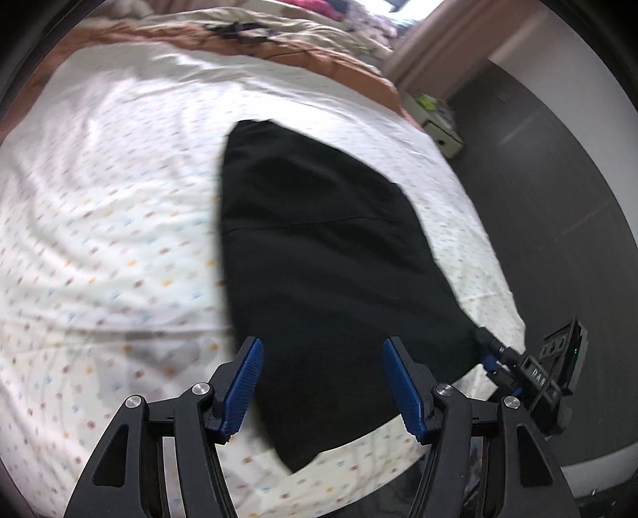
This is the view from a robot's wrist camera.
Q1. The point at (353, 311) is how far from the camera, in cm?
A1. roughly 24.5 cm

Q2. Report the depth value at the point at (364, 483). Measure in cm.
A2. roughly 21.0 cm

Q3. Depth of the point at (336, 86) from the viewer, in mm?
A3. roughly 563 mm

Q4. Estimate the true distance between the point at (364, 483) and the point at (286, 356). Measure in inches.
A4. roughly 7.7 in

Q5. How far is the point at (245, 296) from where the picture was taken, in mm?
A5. roughly 212 mm

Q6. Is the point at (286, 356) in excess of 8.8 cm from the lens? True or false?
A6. true

